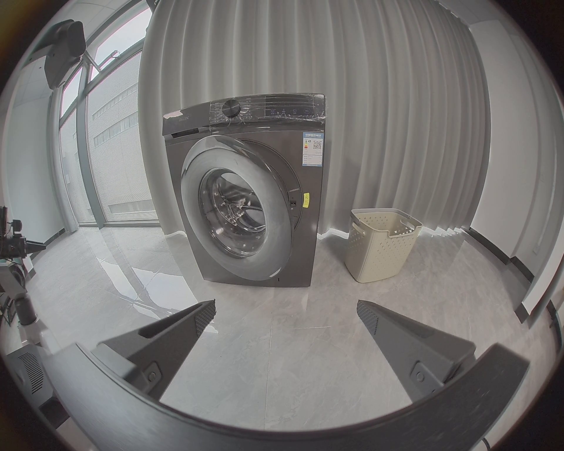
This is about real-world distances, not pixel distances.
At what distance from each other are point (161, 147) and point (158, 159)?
0.373 feet

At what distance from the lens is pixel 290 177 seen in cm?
51.0

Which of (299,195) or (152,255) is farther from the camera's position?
(152,255)

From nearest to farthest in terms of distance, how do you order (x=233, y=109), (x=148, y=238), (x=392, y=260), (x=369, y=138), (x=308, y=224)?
(x=233, y=109)
(x=308, y=224)
(x=392, y=260)
(x=369, y=138)
(x=148, y=238)

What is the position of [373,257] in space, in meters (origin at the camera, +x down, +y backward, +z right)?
(0.163, -0.679, 0.453)

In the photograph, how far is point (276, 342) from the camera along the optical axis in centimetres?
51.6

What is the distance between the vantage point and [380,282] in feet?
2.492

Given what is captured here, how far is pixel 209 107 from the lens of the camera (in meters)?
0.399

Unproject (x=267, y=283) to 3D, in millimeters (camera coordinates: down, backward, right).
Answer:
(302, -756, -77)

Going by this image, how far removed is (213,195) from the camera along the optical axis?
572 millimetres

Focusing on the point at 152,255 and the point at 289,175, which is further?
the point at 152,255

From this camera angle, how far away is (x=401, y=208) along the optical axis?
3.731 feet

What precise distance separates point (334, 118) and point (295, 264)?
929 millimetres

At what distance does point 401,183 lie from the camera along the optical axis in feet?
3.356

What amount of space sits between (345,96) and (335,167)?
0.513 m

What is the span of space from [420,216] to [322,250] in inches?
42.02

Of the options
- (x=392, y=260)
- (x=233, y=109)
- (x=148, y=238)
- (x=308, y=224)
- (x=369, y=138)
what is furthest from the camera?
(x=148, y=238)

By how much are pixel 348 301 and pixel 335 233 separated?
26.72 inches

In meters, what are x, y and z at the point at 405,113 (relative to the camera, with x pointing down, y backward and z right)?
(-0.816, -0.762, 0.903)

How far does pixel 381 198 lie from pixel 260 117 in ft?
3.614

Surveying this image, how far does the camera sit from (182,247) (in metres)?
1.096

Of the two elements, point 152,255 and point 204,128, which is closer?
point 204,128

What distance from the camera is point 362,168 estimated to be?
99.5cm
